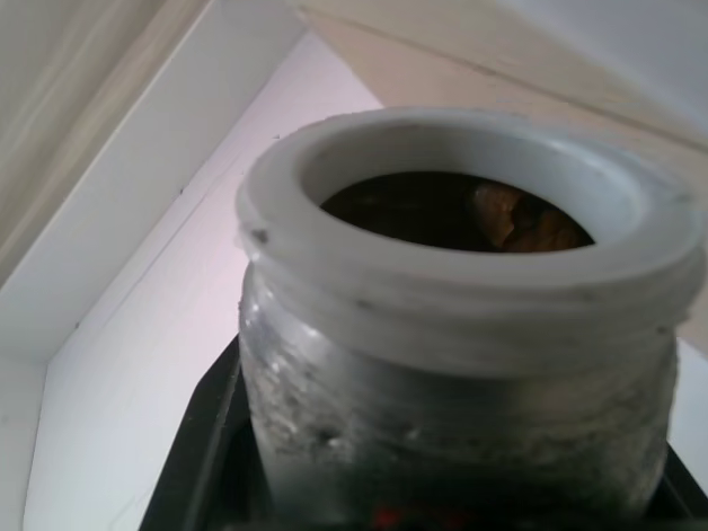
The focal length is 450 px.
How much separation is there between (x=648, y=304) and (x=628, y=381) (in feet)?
0.038

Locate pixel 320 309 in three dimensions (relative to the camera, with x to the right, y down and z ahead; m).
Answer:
(-0.005, 0.006, 0.063)

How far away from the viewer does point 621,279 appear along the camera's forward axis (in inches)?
2.47

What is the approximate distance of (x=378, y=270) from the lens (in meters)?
0.062

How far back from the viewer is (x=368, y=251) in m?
0.065

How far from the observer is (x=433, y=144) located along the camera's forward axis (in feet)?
0.223

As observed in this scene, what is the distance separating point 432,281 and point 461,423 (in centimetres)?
2.0

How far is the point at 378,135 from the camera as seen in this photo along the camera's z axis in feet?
0.217

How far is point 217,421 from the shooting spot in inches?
2.63

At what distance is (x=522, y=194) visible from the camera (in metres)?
0.069

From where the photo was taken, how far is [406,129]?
6.6cm

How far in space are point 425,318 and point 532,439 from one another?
0.022 metres

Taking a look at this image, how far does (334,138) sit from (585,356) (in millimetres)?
47

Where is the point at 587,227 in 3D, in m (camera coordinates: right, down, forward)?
(0.034, -0.006, 0.065)

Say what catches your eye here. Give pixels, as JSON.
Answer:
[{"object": "small clear plastic jar", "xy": [465, 332]}]
